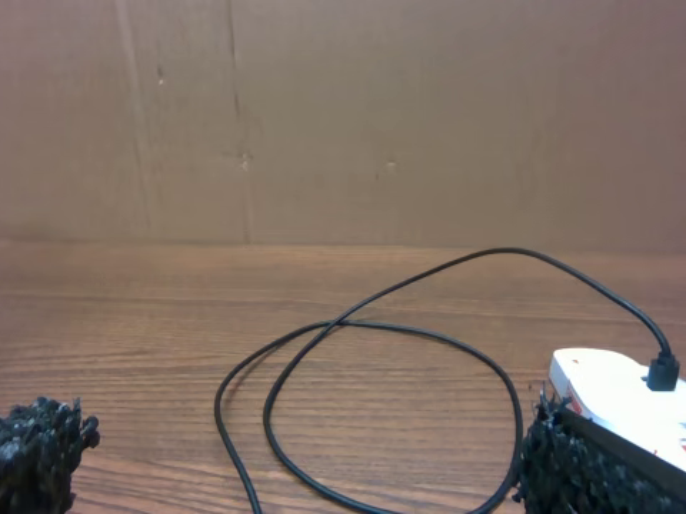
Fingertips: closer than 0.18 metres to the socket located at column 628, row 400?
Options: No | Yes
No
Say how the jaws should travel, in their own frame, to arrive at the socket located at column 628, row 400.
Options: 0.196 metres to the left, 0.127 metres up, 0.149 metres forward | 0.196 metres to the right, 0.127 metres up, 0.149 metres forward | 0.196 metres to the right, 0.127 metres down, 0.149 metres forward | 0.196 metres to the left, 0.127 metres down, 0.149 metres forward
0.196 metres to the right, 0.127 metres down, 0.149 metres forward
